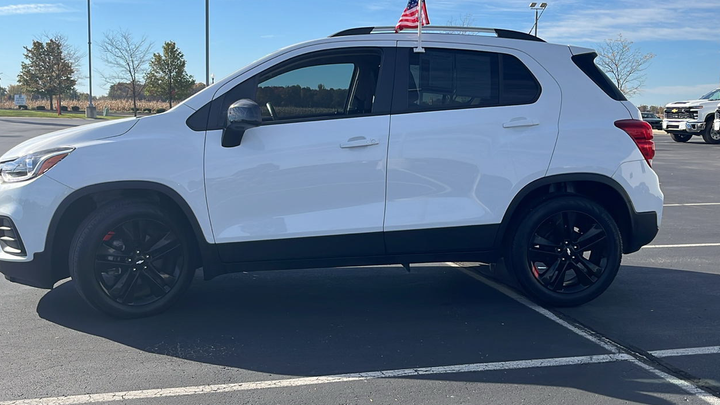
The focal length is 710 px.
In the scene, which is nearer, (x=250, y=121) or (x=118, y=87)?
(x=250, y=121)

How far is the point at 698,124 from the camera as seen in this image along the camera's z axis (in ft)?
94.4

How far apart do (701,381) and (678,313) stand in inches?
55.4

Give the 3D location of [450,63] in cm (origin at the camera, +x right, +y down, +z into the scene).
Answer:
(65, -100, 516)

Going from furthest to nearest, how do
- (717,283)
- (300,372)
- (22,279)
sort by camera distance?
(717,283), (22,279), (300,372)

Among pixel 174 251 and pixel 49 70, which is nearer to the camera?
pixel 174 251

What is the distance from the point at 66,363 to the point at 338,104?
2.40 m

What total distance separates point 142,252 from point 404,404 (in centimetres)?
220

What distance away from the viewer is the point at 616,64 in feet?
184

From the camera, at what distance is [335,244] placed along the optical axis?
4.92 meters

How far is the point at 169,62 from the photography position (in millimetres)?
61335

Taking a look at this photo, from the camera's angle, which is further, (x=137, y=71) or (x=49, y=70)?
(x=49, y=70)

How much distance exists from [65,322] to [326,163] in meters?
2.13

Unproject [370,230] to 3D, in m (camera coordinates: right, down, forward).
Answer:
(0.07, 0.20, 4.94)

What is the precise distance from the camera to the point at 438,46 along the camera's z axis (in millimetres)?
5140

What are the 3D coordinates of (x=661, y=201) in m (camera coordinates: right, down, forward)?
(2.28, 0.00, 5.43)

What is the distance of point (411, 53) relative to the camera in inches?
201

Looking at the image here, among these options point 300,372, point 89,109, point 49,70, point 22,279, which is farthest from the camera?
point 49,70

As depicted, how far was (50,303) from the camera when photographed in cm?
537

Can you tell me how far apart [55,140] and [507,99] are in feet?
10.4

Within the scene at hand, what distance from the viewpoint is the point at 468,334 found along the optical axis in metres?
4.73

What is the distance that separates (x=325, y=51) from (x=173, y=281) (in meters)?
1.93

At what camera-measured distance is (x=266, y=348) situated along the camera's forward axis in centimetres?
443
